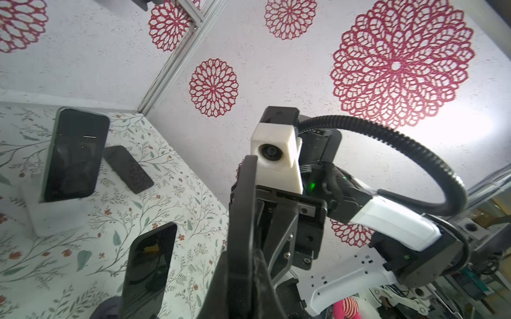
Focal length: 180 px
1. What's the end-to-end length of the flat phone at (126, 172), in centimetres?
15.1
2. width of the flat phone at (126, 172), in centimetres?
6.6
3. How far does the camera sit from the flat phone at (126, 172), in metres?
0.483
